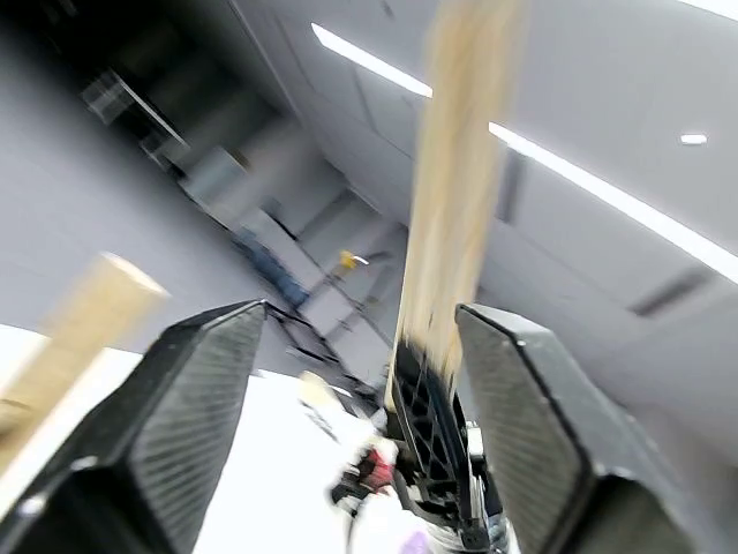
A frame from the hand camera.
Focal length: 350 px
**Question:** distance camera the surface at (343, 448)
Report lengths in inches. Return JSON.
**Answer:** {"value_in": 39.4}

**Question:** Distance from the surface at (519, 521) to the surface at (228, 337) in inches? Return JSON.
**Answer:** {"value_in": 2.7}

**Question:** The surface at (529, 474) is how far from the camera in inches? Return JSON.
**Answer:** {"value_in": 2.4}

